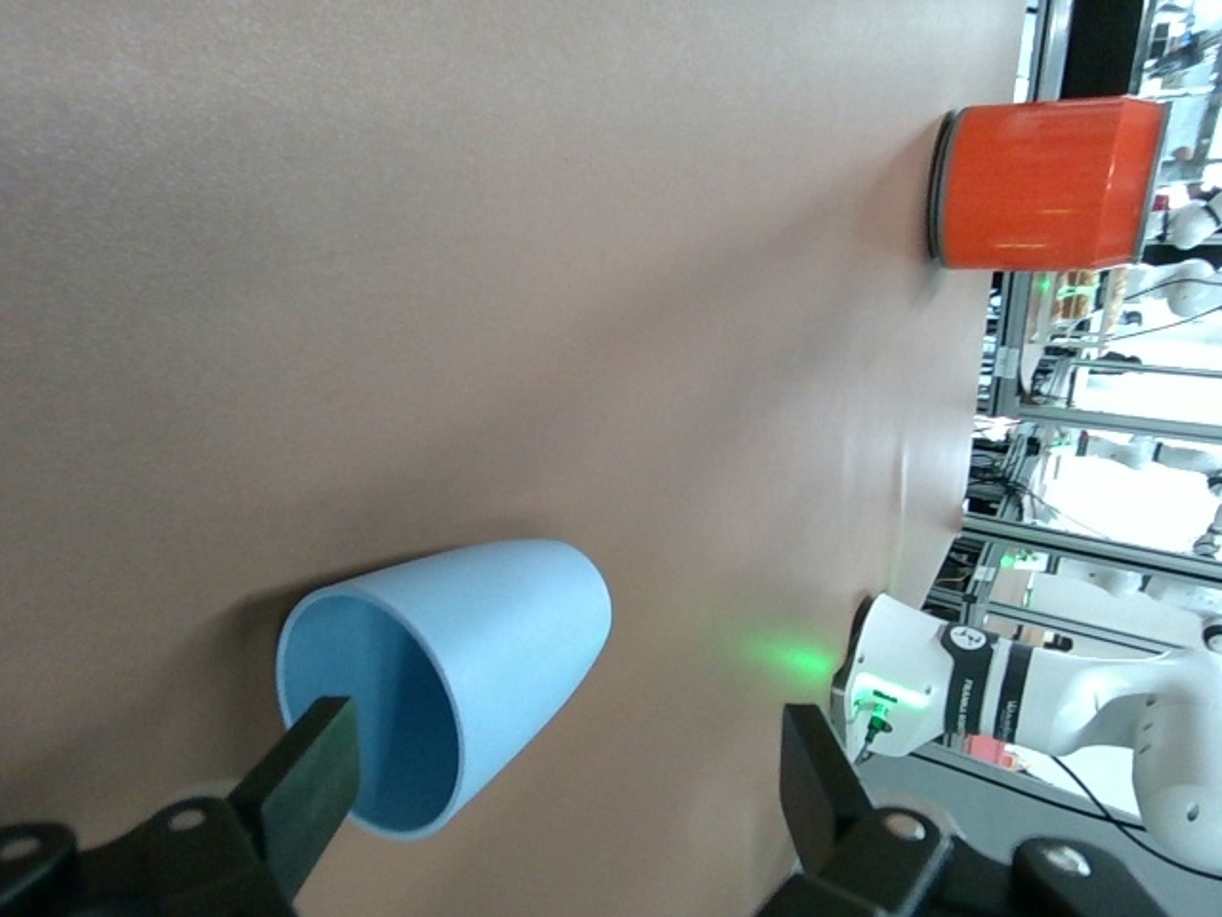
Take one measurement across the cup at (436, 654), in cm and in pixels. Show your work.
Physical size ≈ 7.4 cm
Edges: (360, 578), (526, 744)
Size in the image = sqrt((526 - 360)^2 + (744 - 578)^2) = 235 px
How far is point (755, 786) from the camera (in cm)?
66.0
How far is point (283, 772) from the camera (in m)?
0.122
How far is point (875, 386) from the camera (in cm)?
77.2
